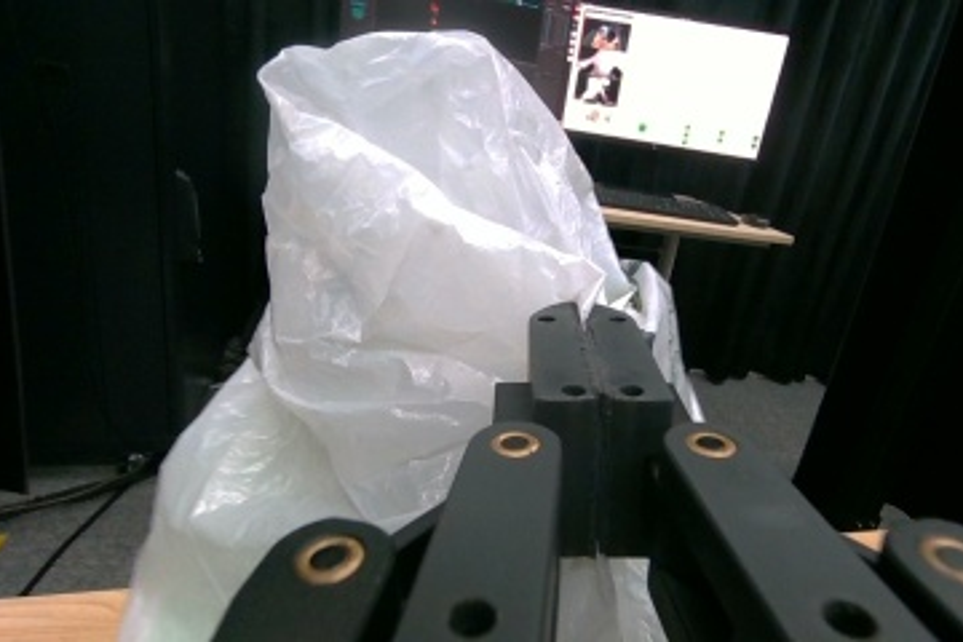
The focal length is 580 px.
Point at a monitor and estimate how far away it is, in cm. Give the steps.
Position in the image: (675, 76)
Endpoints: (567, 66), (770, 98)
Size in pixels = √((770 − 567)² + (98 − 66)²) = 206 px
True size ≈ 58.7 cm
Distance = focal length × true size ÷ size in pixels = 580 × 58.7 ÷ 206 = 165.3 cm
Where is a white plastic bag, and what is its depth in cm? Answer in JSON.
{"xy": [437, 234], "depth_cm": 12.2}
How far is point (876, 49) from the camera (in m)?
2.106
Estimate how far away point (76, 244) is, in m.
1.129
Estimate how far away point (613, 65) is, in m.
1.642
